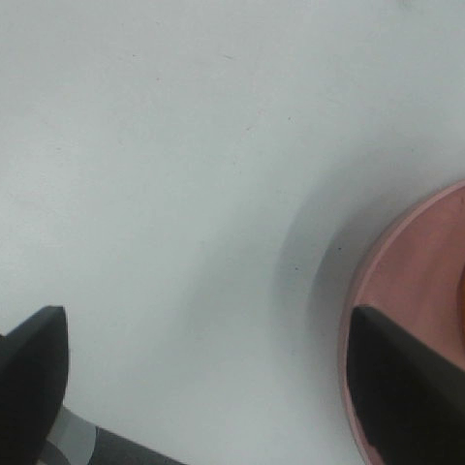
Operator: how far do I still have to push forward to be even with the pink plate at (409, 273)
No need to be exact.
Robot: Roughly 6 in ahead of the tips.
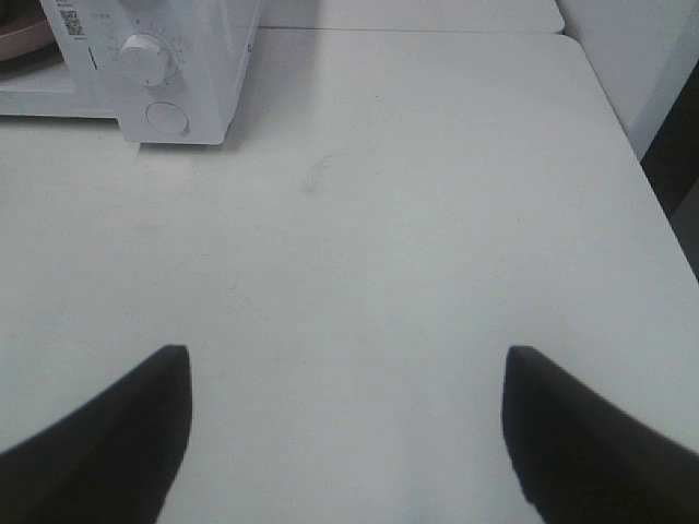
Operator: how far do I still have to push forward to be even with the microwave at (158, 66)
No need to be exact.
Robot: Roughly 14 in ahead of the tips.
